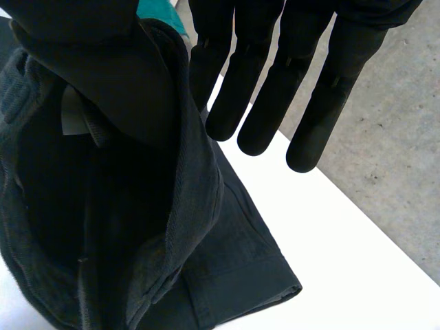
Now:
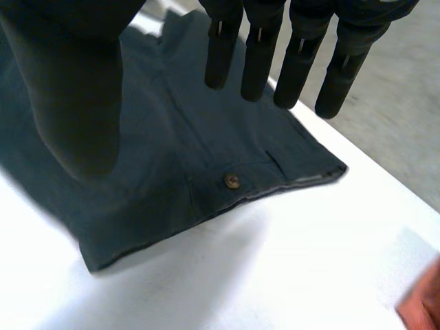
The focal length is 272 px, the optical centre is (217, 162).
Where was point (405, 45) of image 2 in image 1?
[429, 139]
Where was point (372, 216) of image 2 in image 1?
[406, 316]
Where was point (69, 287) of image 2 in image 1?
out of view
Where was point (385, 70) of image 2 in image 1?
[408, 157]
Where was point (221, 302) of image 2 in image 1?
out of view
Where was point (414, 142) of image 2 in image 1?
[432, 228]
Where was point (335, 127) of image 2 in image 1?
[354, 202]
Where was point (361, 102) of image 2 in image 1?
[382, 182]
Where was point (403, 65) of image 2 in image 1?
[425, 156]
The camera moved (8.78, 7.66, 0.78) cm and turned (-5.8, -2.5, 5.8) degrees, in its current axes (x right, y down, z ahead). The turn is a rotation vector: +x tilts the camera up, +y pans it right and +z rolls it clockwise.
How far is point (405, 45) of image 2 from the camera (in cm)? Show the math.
Same point in image 1: (429, 139)
Lens distortion: small
Without the rotation = (429, 139) rotated by (5.8, 2.5, -5.8) degrees = (448, 86)
Shift in x = 448 - 405 = 43 px
Pixels from centre = 448 - 217 = 231 px
Depth = (focal length * move right - pixels from centre * move ahead) / shift = (272 * 8.78 - 231 * 0.78) / 43 = (2388.16 - 180.18) / 43 = 2207.98 / 43 = 51.3 cm
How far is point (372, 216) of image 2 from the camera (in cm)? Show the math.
Same point in image 1: (406, 316)
Lens distortion: small
Without the rotation = (406, 316) rotated by (5.8, 2.5, -5.8) degrees = (428, 266)
Shift in x = 428 - 372 = 56 px
Pixels from centre = 428 - 217 = 211 px
Depth = (focal length * move right - pixels from centre * move ahead) / shift = (272 * 8.78 - 211 * 0.78) / 56 = (2388.16 - 164.58) / 56 = 2223.58 / 56 = 39.7 cm
